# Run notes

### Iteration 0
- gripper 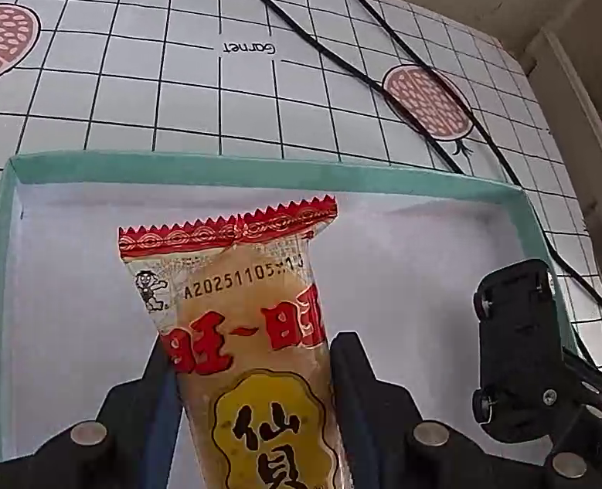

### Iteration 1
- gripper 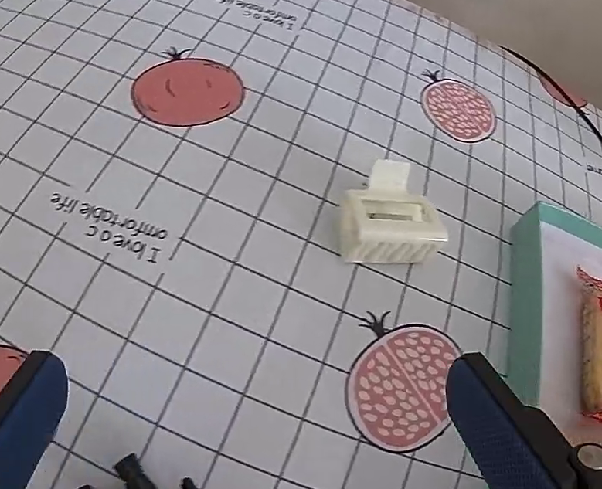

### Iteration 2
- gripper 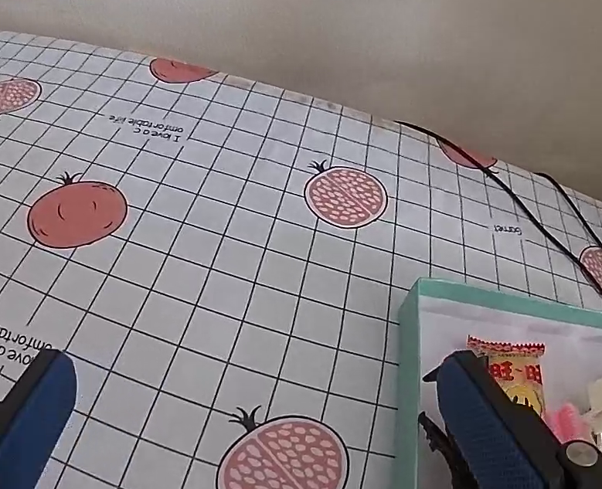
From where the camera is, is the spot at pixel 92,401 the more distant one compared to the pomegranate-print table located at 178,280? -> No
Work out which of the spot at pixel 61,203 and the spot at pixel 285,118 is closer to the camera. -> The spot at pixel 61,203
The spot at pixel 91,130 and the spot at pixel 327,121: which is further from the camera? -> The spot at pixel 327,121
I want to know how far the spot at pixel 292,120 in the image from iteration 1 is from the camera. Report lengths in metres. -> 0.290 metres
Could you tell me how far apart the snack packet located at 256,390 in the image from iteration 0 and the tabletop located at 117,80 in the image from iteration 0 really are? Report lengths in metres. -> 0.167 metres
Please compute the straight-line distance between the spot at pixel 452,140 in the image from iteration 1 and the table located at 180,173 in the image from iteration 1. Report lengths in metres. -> 0.189 metres
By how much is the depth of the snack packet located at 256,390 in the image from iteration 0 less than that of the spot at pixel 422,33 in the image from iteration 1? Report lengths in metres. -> 0.277 metres
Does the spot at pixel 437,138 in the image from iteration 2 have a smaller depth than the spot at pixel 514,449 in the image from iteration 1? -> No
